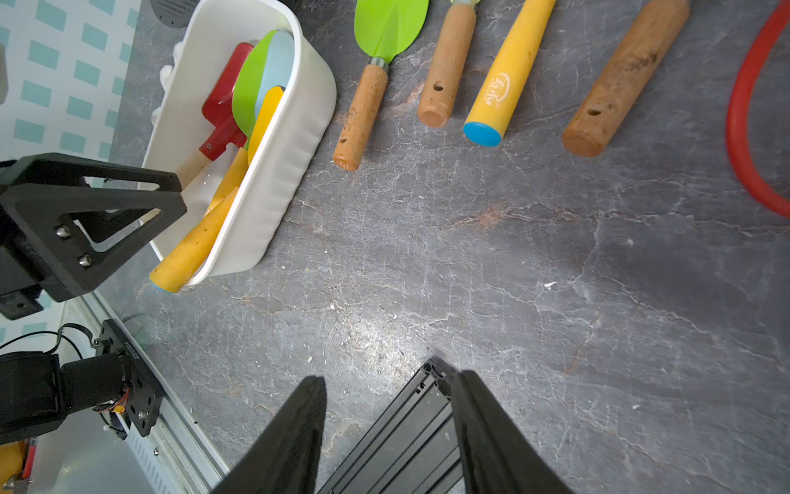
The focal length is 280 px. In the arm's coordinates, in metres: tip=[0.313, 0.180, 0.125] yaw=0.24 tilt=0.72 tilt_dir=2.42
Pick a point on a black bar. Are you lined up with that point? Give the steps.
Black bar: at (410, 427)
Where the gripper would land if lowered vertically: (464, 331)
Offset right in the picture ≈ -0.036 m
Offset up in the picture ≈ -0.062 m
Picture right, in the arm's axes = (cos(yaw), sin(yaw)) = (cos(0.24), sin(0.24)) = (0.971, 0.238)
Picture up, in the arm's axes = (-sin(yaw), cos(yaw)) = (-0.238, 0.971)
Move = offset right * picture right + offset up * picture up = -0.036 * (0.971, 0.238) + (-0.062) * (-0.238, 0.971) = (-0.020, -0.069) m
Target = tip + move = (0.313, 0.180) + (-0.020, -0.069) = (0.293, 0.111) m
Length of the move = sqrt((-0.020)^2 + (-0.069)^2) = 0.072 m
Lined up (within 0.02 m)? 0.072 >= 0.02, so no
